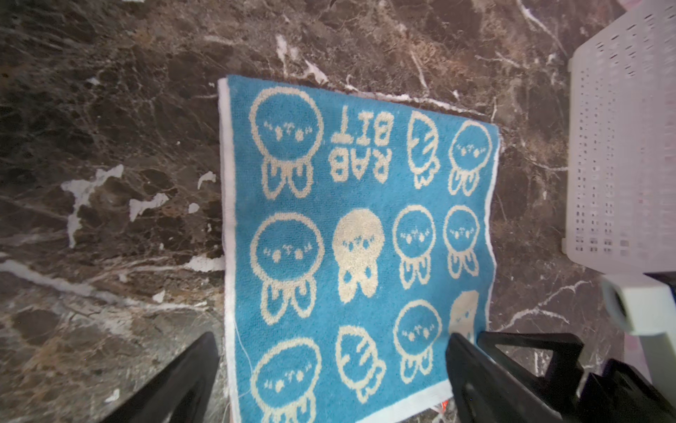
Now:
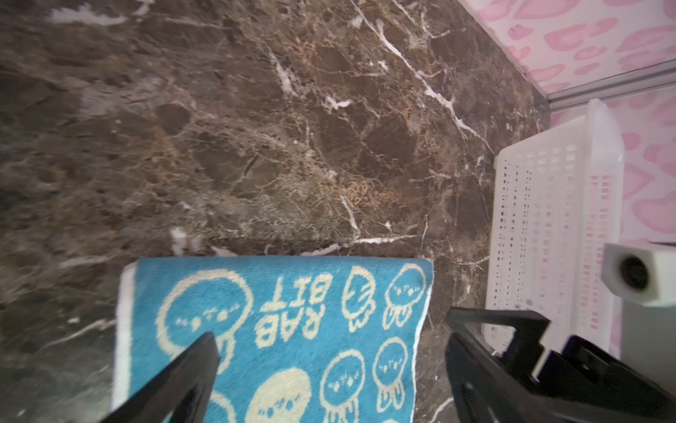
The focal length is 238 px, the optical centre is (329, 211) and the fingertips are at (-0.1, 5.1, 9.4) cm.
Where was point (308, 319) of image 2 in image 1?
[377, 161]
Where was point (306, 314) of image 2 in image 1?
[374, 155]
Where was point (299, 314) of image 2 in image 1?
[367, 154]
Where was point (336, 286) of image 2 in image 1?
[399, 129]
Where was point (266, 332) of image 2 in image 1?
[339, 166]
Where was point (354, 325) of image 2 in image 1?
[419, 181]
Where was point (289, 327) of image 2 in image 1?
[359, 166]
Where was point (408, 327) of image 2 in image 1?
[476, 197]
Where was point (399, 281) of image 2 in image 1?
[462, 138]
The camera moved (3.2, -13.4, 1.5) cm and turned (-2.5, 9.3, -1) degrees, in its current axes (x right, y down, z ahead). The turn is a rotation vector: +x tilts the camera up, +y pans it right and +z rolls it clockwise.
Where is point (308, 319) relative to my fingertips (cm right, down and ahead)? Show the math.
Match in image 1: (377, 161)
Lens distortion: small
Corrected for the turn = (377, 161) rotated by (2.5, -9.3, 1) degrees = (339, 152)
Parallax in y = 152 - 319 = -167 px
Pixels from centre = 152 - 211 = -59 px
Depth = (focal length * move down - pixels from centre * move ahead) / parallax = (238 * (-13.4) - (-59) * 1.5) / (-167) = (-3189.2 - (-88.5)) / (-167) = -3100.7 / (-167) = 18.6 cm
Right of the camera: about -1.6 cm
Down from the camera: about 7.9 cm
Offset = (right, down, depth) - fingertips = (-1.6, 7.9, 18.6) - (-0.1, 5.1, 9.4) = (-1.5, 2.8, 9.2) cm
Between the fingers? no
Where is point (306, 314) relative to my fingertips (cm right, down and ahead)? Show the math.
Match in image 1: (374, 155)
Lens distortion: small
Corrected for the turn = (374, 155) rotated by (2.5, -9.3, 1) degrees = (336, 145)
Parallax in y = 145 - 314 = -169 px
Pixels from centre = 145 - 211 = -66 px
Depth = (focal length * move down - pixels from centre * move ahead) / parallax = (238 * (-13.4) - (-66) * 1.5) / (-169) = (-3189.2 - (-99)) / (-169) = -3090.2 / (-169) = 18.3 cm
Right of the camera: about -1.7 cm
Down from the camera: about 7.4 cm
Offset = (right, down, depth) - fingertips = (-1.7, 7.4, 18.3) - (-0.1, 5.1, 9.4) = (-1.6, 2.3, 8.9) cm
Between the fingers? no
